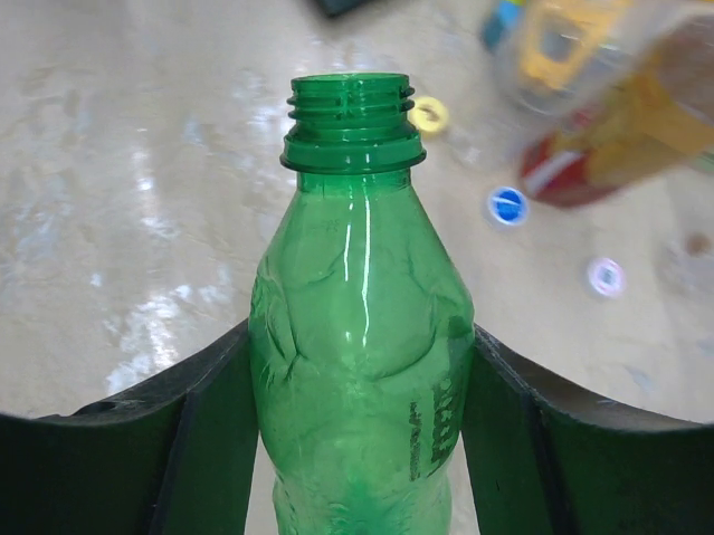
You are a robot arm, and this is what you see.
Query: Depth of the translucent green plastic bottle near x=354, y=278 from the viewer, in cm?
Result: The translucent green plastic bottle near x=354, y=278 sits about 9.4cm away.
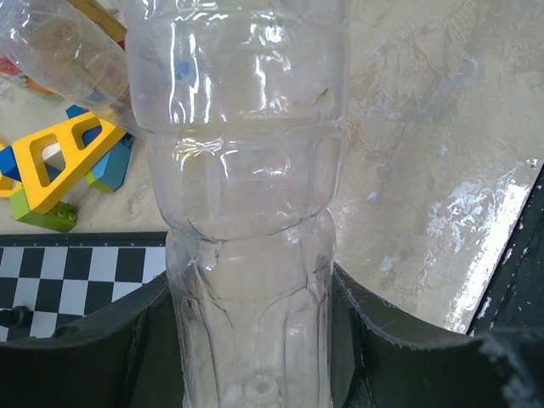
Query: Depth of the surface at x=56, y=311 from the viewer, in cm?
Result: The surface at x=56, y=311 sits about 35.4cm away.
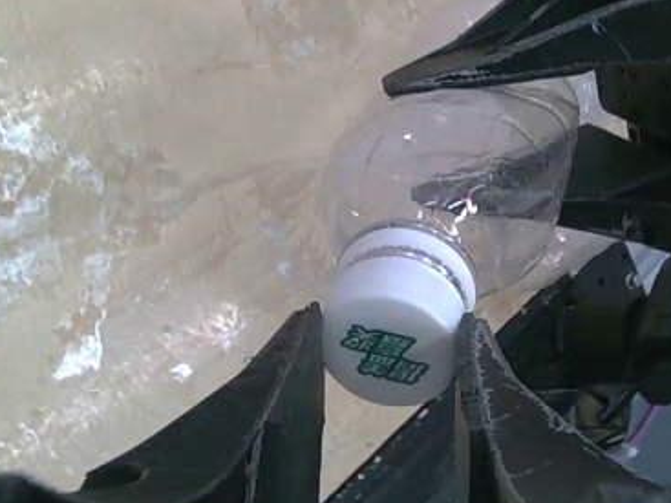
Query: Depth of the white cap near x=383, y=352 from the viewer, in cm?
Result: The white cap near x=383, y=352 sits about 13.7cm away.
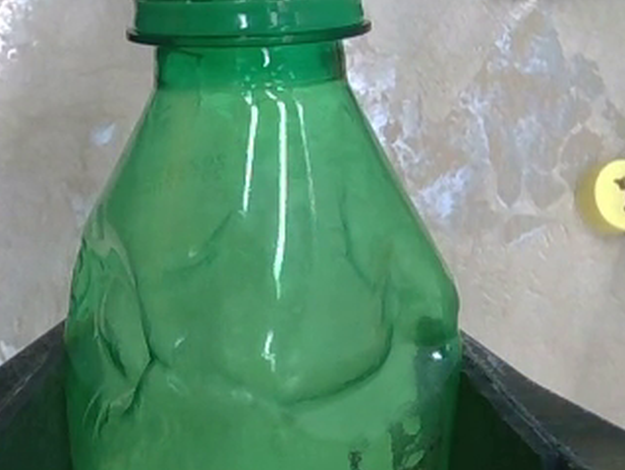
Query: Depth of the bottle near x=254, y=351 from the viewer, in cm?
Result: The bottle near x=254, y=351 sits about 9.3cm away.
